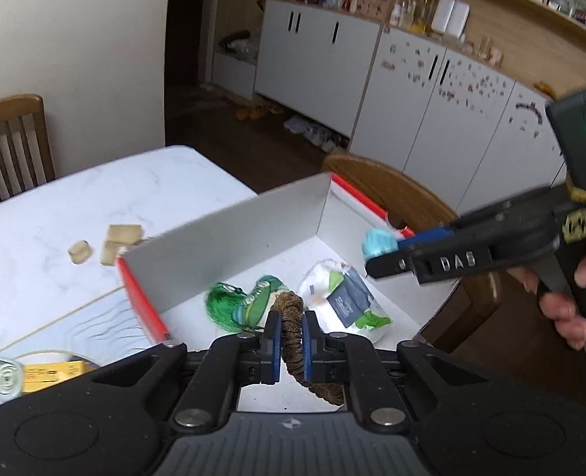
For this image, determine the depth of the spot at column 200, row 34. (in centimetres) Use a full sentence. -> The photo places the spot at column 200, row 34 at a depth of 260 centimetres.
Which one is more in the foreground, the spot at column 390, row 138 or the spot at column 152, row 194? Use a full sentence. -> Of the spot at column 390, row 138 and the spot at column 152, row 194, the camera is closer to the spot at column 152, row 194.
Checking: how far is the spot at column 254, row 418 from my camera right now, in centimetres? Use a full sentence. -> The range from the camera to the spot at column 254, row 418 is 6 centimetres.
What's the z-distance of the spot at column 475, row 85 from the camera, in centimetres? Use a full sentence. -> Measured from the camera, the spot at column 475, row 85 is 140 centimetres away.
Estimate depth: the spot at column 404, row 336. (in centimetres) Use a full sentence. -> The depth at the spot at column 404, row 336 is 38 centimetres.
Is the spot at column 321, row 99 more than 140 centimetres from where the picture was taken? (Y/N) -> Y
how far is the spot at column 152, row 194 from the spot at column 254, row 418 in real life
(in centimetres) Use a full sentence. -> The direct distance between the spot at column 254, row 418 and the spot at column 152, row 194 works out to 51 centimetres.
